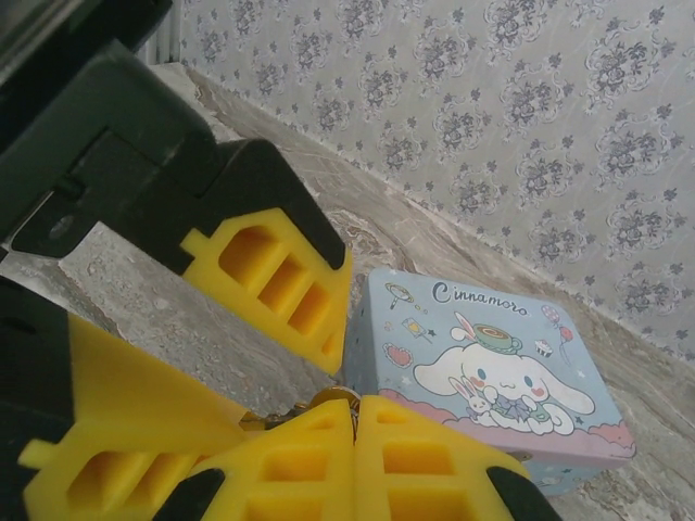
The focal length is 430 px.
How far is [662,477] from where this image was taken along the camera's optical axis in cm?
35.0

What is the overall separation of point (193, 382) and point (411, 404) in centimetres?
15.3

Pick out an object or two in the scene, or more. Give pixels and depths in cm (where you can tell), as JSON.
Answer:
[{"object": "brass key", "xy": [333, 392]}, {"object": "tin", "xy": [478, 370], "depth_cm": 27.2}]

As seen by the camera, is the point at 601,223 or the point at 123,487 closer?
the point at 123,487

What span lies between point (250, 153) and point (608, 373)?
0.473 m

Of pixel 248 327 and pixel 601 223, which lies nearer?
pixel 248 327

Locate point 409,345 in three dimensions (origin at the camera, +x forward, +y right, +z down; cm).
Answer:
(27.0, 3.9, 5.4)

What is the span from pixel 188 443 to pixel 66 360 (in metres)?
0.028

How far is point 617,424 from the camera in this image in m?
0.274

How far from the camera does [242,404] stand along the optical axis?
287mm

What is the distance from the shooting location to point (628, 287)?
50.0cm

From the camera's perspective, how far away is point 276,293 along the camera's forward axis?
86mm

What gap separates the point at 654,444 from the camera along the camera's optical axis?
37.4 centimetres

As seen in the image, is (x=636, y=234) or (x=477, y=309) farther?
(x=636, y=234)

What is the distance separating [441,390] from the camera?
252 millimetres

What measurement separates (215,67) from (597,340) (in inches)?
25.93

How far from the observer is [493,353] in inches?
11.31

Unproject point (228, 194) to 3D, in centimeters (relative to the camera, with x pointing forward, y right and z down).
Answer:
(6.6, -1.9, -1.0)
